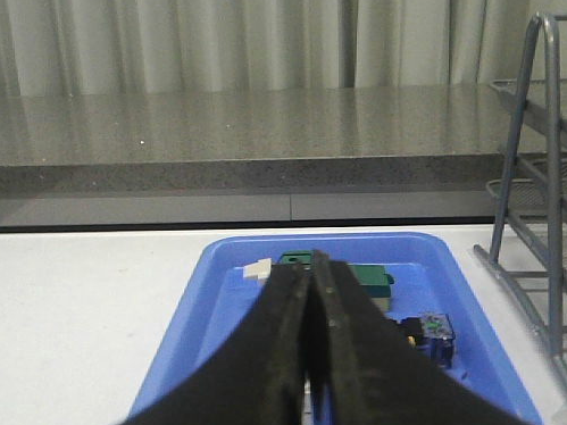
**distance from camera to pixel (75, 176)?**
About 73.7 cm.

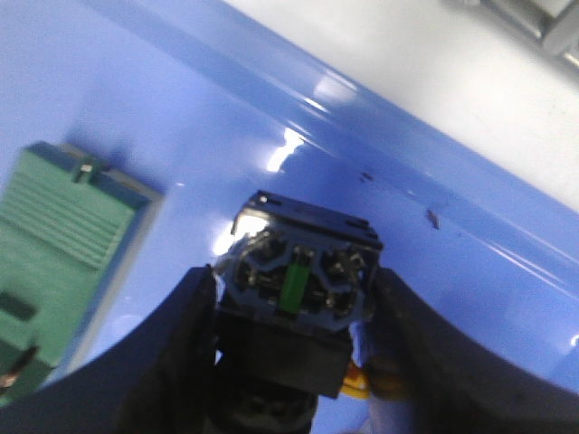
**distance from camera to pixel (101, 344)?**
About 20.0 cm.

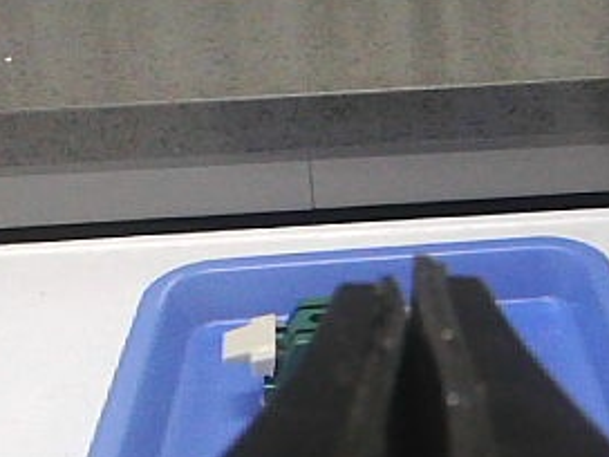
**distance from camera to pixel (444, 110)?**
About 71.7 cm.

